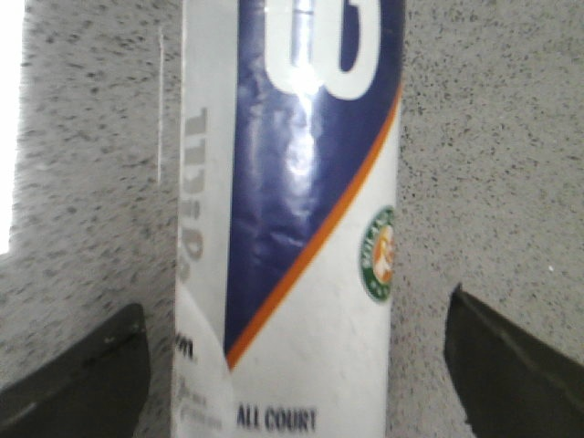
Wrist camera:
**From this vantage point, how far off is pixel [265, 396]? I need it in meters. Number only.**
0.078

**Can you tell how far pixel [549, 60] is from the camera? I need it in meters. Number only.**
0.260

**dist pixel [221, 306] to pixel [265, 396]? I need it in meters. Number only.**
0.017

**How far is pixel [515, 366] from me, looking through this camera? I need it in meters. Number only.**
0.084

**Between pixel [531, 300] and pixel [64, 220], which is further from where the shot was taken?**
pixel [531, 300]

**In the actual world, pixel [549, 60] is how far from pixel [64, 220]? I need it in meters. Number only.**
0.266

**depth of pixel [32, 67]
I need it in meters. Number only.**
0.157

